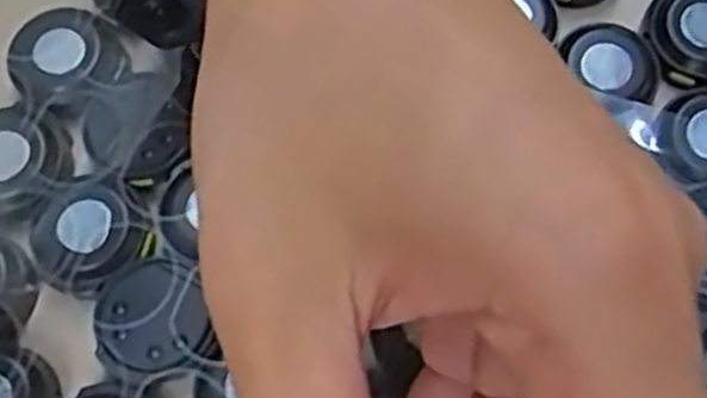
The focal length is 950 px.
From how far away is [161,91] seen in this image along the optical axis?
25.5 cm

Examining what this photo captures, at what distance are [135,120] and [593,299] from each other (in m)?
0.17

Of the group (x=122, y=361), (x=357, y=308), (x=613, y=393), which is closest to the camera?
(x=613, y=393)

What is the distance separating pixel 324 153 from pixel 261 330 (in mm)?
27

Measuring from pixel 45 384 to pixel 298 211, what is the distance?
0.14 meters

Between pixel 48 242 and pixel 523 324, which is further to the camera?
pixel 48 242

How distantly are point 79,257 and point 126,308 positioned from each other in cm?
1.8

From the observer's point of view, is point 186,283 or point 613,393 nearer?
point 613,393

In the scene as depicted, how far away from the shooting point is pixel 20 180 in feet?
0.82

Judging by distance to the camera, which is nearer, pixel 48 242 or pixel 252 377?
pixel 252 377

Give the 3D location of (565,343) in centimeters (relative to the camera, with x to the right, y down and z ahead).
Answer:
(2.5, 1.7, 11.0)

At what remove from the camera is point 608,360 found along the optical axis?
0.353 feet

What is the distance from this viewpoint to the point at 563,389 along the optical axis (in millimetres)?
112

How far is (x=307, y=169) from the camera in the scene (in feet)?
0.42

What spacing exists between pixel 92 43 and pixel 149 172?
42 millimetres

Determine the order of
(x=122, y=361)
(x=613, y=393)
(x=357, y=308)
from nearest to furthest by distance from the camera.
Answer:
(x=613, y=393) < (x=357, y=308) < (x=122, y=361)

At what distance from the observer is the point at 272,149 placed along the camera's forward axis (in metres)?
0.13

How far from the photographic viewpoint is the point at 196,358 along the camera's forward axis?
0.764 feet

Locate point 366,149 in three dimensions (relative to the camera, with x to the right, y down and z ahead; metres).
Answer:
(0.002, -0.006, 0.124)

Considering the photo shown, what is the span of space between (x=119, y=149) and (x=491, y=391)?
0.14 meters

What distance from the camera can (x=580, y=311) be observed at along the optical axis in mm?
108

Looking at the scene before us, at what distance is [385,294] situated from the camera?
0.13 meters

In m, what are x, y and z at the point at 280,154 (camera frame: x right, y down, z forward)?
(-0.010, -0.006, 0.129)
